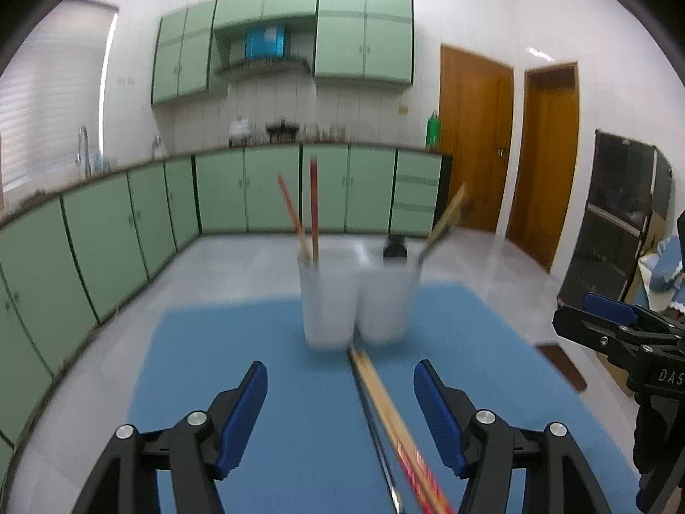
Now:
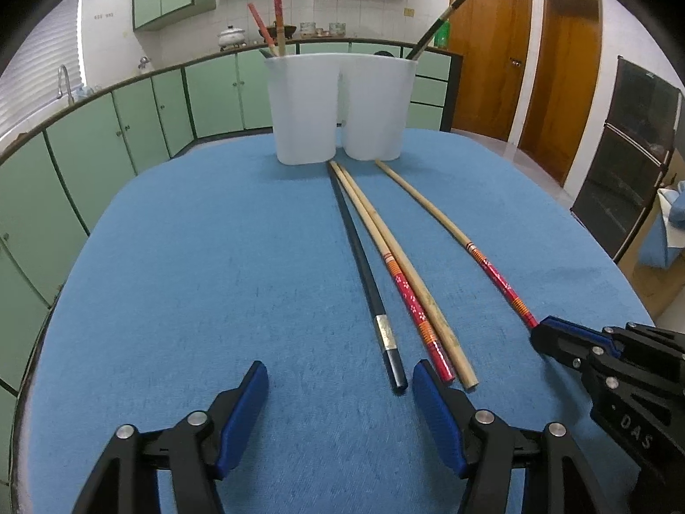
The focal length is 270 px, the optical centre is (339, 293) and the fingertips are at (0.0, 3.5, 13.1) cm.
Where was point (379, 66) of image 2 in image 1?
[391, 276]
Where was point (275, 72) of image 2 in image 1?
[309, 277]
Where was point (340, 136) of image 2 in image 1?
[355, 315]
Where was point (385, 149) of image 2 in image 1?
[393, 331]
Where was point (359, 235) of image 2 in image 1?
[378, 429]
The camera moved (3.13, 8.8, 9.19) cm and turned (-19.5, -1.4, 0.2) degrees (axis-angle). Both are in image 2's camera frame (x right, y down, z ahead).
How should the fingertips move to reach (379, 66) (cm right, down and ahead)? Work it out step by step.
Same point in image 1: (391, 276)
Lens distortion: too large to triangulate
Depth by eye ≈ 17.7 cm
Right of the camera ≈ 3.6 cm
Down from the camera ≈ -20.6 cm
From the fingertips = (right, down, depth) - fingertips = (3.6, -20.6, 17.7) - (0.0, 3.5, 13.1) = (3.6, -24.1, 4.6) cm
Would closing now pinch that exact spot? no
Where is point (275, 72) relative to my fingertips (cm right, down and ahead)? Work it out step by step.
Same point in image 1: (309, 277)
Lens distortion: too large to triangulate
Depth by eye ≈ 17.3 cm
Right of the camera ≈ -5.7 cm
Down from the camera ≈ -19.5 cm
From the fingertips = (right, down, depth) - fingertips = (-5.7, -19.5, 17.3) - (0.0, 3.5, 13.1) = (-5.7, -23.0, 4.2) cm
Would closing now pinch that exact spot? no
